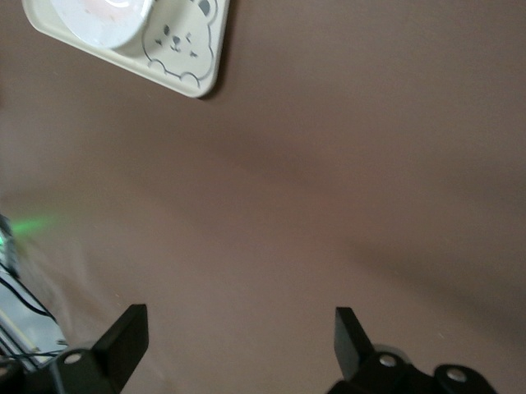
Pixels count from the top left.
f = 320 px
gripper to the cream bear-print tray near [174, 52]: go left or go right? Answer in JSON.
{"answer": "left"}
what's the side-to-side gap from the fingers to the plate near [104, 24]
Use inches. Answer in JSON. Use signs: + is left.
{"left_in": 7.9}
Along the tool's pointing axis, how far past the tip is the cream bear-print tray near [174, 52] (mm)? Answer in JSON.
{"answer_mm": 238}
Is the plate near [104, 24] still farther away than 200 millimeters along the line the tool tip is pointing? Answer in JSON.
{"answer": true}
